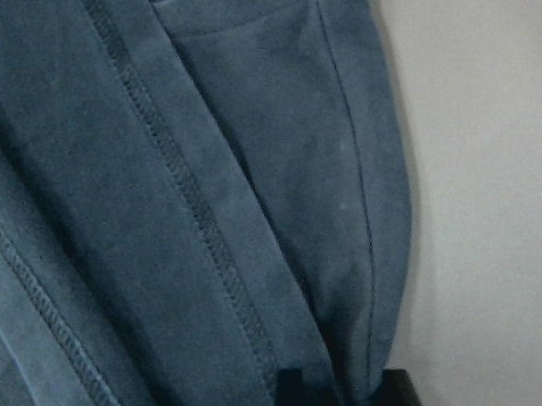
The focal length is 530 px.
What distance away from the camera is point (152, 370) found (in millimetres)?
164

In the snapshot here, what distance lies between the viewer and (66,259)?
0.559 feet

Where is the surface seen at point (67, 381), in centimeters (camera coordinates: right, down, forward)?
(-5.9, 5.2, 15.6)

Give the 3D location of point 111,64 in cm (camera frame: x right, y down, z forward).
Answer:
(-5.3, -4.6, 18.0)

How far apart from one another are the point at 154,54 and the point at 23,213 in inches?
2.63

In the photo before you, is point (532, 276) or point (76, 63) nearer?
point (532, 276)

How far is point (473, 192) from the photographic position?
16.1 cm

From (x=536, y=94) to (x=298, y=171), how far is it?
8.0 cm

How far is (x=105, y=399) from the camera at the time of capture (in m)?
0.154

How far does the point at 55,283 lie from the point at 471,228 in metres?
0.129

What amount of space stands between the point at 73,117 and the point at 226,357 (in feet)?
0.311

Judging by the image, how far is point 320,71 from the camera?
170mm

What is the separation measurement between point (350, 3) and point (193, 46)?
0.054 m

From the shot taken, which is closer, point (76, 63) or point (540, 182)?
point (540, 182)

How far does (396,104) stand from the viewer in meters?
0.175

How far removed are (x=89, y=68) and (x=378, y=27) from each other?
0.328 ft

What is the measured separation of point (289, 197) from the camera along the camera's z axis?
16.8 cm

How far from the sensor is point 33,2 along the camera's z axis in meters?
0.190

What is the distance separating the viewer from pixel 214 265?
0.164 metres

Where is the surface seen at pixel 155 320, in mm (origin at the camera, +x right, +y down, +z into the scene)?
(-36, 37, 167)
